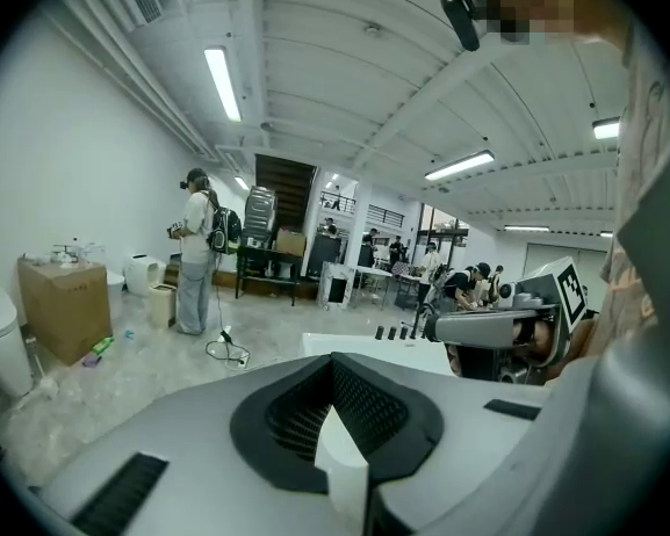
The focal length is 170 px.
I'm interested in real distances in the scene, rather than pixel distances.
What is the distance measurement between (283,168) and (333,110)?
1946 mm

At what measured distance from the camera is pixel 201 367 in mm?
1054

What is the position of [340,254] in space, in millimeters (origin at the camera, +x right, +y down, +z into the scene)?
(124, -286, 3739)

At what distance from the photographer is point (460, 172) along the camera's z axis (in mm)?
2422

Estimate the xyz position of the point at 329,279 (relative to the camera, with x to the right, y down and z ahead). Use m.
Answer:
(-0.094, 0.179, 2.829)

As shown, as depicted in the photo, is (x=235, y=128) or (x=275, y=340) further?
(x=235, y=128)

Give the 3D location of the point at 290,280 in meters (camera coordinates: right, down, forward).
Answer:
(-0.787, 0.219, 3.079)

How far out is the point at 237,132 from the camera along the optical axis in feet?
7.745

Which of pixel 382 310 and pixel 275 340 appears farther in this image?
pixel 382 310

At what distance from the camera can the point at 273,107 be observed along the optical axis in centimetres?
178.1

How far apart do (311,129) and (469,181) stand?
2866 millimetres

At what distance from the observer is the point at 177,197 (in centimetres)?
245.7

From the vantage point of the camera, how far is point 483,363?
5.46 inches

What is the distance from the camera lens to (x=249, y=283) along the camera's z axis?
288.0cm

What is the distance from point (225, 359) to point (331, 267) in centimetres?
195.2

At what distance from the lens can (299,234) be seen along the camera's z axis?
3.088 meters

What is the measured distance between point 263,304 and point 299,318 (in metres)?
0.637

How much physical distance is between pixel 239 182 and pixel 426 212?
18.007 ft

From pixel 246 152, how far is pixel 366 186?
101.18 inches

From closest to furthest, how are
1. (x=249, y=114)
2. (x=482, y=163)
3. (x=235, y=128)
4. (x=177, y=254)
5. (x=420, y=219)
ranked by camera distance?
(x=482, y=163), (x=249, y=114), (x=235, y=128), (x=177, y=254), (x=420, y=219)

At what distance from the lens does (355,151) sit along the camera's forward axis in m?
2.740

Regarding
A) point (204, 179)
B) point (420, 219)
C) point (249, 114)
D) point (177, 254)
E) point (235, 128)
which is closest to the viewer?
point (204, 179)

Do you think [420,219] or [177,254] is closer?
[177,254]
